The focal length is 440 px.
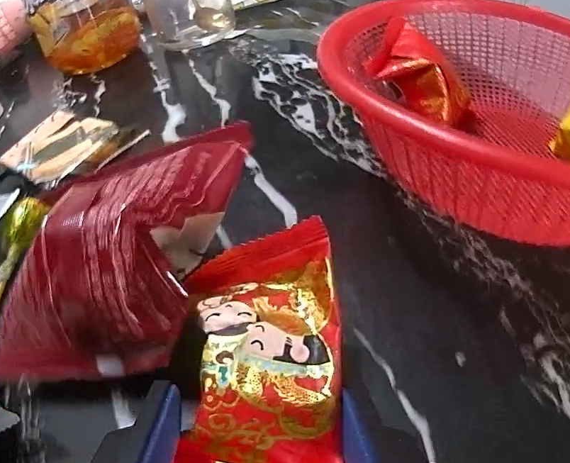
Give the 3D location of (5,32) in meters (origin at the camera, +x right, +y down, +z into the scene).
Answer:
(-0.383, -0.293, 0.477)

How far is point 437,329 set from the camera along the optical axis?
0.138m

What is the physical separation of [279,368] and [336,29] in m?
0.151

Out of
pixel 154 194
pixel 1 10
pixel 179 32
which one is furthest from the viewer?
pixel 1 10

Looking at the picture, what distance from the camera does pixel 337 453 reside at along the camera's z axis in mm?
102

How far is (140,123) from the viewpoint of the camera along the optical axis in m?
0.268

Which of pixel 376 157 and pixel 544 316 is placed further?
pixel 376 157

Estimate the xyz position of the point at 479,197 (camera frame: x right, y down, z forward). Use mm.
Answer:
(62, -12, 130)

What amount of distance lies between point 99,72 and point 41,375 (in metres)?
0.320

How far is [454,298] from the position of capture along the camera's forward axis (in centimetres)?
14.6

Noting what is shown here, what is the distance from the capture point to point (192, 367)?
13.9 cm

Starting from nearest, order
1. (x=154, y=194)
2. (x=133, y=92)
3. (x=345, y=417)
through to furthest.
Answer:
(x=345, y=417), (x=154, y=194), (x=133, y=92)

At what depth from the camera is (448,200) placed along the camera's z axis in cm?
14.5

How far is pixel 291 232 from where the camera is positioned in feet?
0.424

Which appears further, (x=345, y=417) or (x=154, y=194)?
(x=154, y=194)

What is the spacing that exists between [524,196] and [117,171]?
5.39 inches

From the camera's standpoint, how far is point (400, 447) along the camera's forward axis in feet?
0.269

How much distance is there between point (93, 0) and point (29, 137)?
0.161 m

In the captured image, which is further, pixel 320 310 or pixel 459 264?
pixel 459 264

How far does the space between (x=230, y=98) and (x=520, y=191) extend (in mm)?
202

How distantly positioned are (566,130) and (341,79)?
0.106 meters

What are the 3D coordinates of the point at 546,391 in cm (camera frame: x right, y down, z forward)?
(8.5, 4.8, 11.5)

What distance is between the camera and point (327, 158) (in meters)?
0.211
